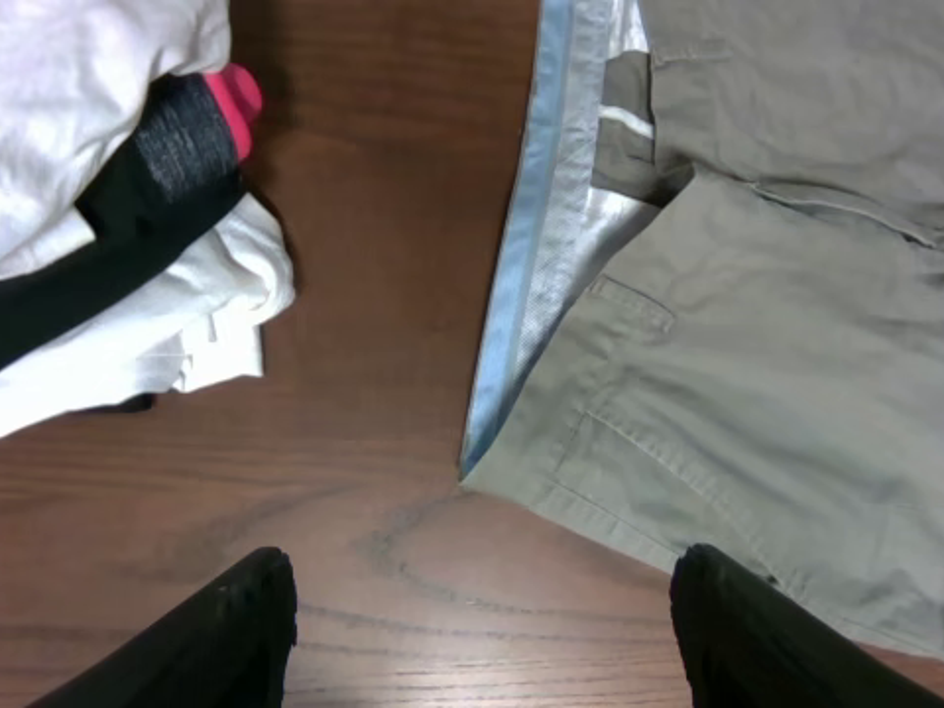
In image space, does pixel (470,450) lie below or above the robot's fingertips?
above
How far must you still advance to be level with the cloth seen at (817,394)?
248 millimetres
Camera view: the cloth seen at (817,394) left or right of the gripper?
right
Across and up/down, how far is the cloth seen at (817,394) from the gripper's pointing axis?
right by 189 millimetres / down by 110 millimetres
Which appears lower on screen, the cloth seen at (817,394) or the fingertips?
the fingertips
